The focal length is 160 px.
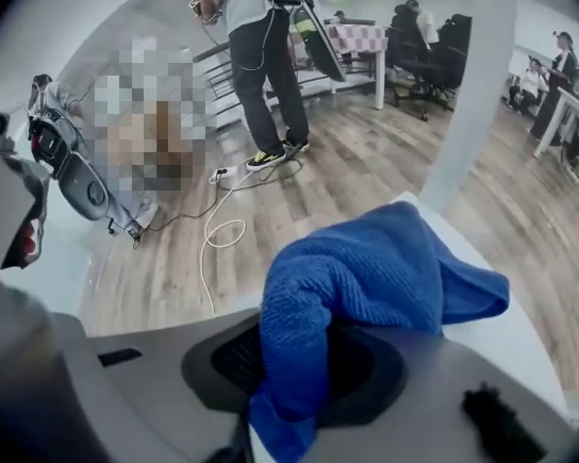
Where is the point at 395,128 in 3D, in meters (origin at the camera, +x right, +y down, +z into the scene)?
(0.795, -0.787, 0.947)

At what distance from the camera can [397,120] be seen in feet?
3.305

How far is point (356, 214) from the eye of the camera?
656 mm

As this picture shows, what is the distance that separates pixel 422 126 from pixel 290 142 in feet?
3.548

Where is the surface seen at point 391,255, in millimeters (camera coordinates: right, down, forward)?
(50, 12, 70)

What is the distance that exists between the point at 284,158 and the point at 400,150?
0.746 meters

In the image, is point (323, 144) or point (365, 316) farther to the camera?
point (323, 144)

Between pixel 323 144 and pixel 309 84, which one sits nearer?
pixel 323 144

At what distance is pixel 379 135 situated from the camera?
0.934 meters

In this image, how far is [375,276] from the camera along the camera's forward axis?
67 millimetres

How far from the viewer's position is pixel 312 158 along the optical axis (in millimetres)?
954

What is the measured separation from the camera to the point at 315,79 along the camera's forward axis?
5.657ft

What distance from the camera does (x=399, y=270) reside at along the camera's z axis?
0.065 metres

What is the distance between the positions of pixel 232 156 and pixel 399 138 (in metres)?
1.307

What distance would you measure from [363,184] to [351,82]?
2127 mm

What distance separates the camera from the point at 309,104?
153.9 centimetres

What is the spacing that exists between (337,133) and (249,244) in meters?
1.017

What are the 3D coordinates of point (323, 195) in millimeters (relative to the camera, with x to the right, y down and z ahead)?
(163, -177, 762)

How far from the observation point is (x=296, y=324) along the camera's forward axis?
0.205ft

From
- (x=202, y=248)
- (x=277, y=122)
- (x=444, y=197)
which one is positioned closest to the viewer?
(x=444, y=197)

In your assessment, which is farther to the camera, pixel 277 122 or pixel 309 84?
pixel 309 84

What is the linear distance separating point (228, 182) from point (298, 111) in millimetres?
652

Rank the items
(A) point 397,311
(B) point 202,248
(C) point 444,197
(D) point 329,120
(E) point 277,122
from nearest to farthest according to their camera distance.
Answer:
1. (A) point 397,311
2. (C) point 444,197
3. (B) point 202,248
4. (D) point 329,120
5. (E) point 277,122
